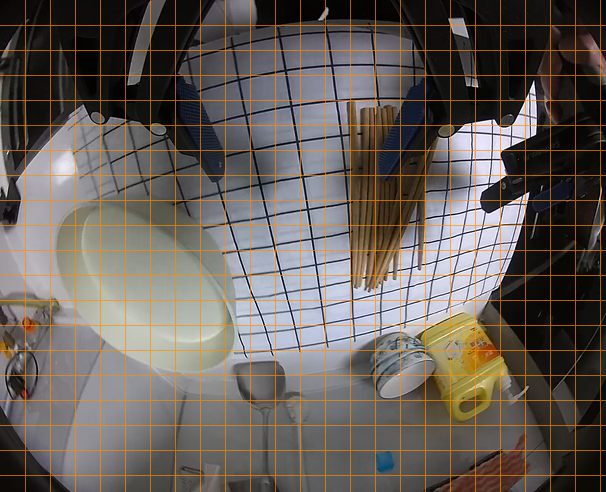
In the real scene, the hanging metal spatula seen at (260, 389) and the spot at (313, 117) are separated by 17.1 inches, point to point.
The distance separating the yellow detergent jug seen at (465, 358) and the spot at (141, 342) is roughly 23.2 inches.
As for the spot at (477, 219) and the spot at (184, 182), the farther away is the spot at (477, 219).
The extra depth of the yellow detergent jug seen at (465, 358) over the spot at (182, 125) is 9.3 inches.
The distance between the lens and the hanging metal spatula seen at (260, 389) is 13.9 inches.
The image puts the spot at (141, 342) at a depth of 12.0 inches.
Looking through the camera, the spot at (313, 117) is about 8.7 inches away.
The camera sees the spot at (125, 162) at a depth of 8.5 inches.
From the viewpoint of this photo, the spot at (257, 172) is 9.6 inches away.
